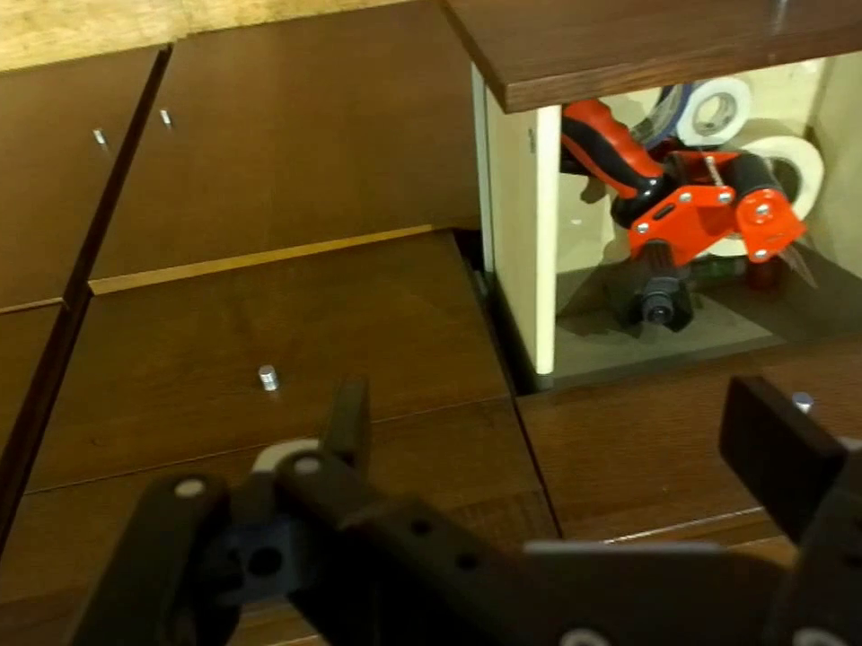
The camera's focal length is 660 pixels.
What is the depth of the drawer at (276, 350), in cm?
52.9
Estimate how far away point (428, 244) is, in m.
0.624
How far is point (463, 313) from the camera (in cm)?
54.7
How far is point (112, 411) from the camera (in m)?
0.503
